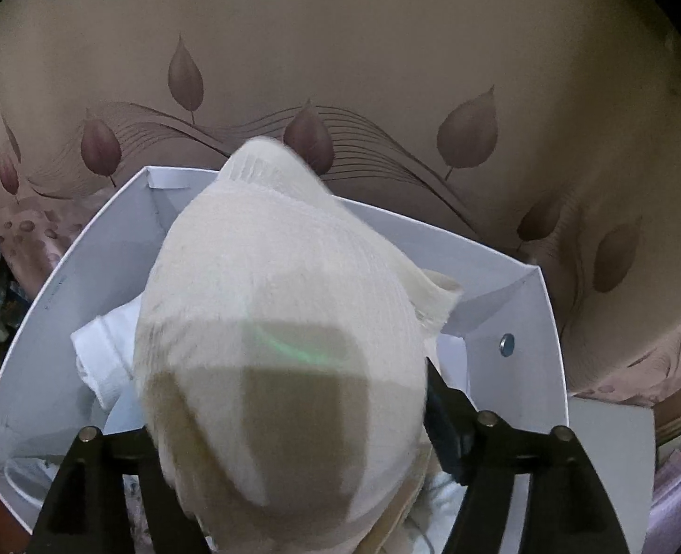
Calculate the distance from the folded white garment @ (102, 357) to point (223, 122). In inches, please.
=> 11.0
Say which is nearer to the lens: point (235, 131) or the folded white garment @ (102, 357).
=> folded white garment @ (102, 357)
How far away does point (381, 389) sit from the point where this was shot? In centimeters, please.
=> 6.8
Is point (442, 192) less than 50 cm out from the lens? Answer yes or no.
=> yes
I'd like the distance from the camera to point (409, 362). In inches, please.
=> 3.0
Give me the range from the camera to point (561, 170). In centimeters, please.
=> 22.0
